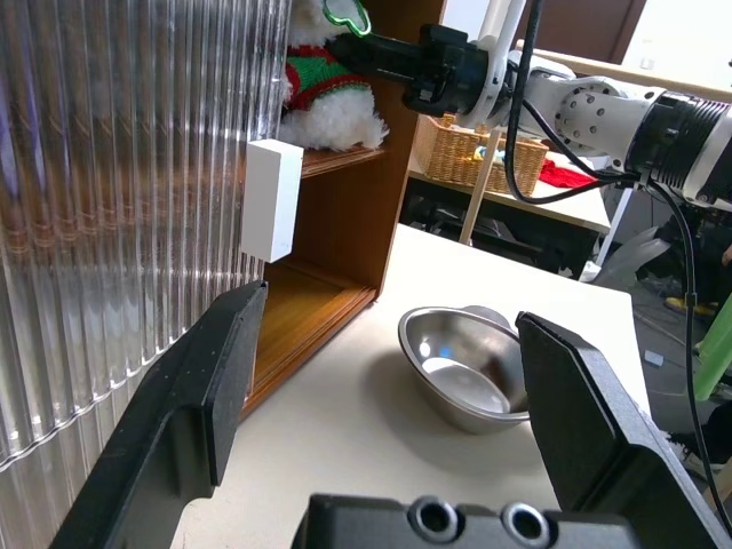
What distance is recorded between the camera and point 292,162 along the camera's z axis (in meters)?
0.21

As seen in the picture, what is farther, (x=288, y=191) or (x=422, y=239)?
(x=422, y=239)

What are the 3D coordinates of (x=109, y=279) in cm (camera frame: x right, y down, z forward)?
(-9.0, 0.1, 15.6)

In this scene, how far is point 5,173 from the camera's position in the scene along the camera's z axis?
0.11 metres

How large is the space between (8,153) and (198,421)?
96 mm

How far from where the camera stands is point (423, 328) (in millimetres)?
400

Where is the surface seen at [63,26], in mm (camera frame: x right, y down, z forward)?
(-78, -64, 114)

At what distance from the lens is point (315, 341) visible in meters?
0.37

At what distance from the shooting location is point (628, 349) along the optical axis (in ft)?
1.68

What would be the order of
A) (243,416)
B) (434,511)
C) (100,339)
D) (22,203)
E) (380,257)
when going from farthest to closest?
(380,257) → (243,416) → (100,339) → (22,203) → (434,511)

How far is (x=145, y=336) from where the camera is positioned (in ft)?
0.60

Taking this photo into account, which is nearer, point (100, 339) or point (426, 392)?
point (100, 339)

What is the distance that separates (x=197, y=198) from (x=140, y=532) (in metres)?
0.14

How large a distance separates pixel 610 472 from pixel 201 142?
169mm

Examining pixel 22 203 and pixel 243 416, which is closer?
pixel 22 203

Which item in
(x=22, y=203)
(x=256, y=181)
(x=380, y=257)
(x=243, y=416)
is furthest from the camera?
(x=380, y=257)

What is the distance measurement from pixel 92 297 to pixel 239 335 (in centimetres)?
9.8

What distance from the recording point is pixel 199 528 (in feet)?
0.77

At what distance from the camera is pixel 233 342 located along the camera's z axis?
7.9 centimetres

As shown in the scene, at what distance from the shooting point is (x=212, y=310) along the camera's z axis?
88 millimetres

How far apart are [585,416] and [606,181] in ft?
1.00

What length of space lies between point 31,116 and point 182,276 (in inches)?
3.47

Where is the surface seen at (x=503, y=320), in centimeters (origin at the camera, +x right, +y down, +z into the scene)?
(14.6, 4.7, 47.9)
